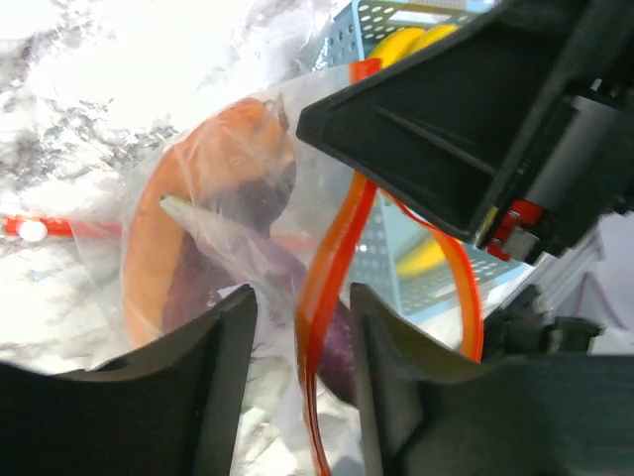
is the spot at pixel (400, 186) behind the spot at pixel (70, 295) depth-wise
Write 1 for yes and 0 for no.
0
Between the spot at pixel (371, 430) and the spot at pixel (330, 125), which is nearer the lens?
spot at pixel (371, 430)
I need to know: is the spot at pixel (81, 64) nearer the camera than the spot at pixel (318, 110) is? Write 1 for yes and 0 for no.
0
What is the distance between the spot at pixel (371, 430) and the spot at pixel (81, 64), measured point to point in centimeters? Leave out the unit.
32.7
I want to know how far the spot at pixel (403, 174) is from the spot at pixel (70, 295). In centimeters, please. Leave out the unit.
27.2
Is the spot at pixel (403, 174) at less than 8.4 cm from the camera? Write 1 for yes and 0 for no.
0
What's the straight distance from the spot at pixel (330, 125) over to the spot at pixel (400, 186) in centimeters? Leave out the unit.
3.7
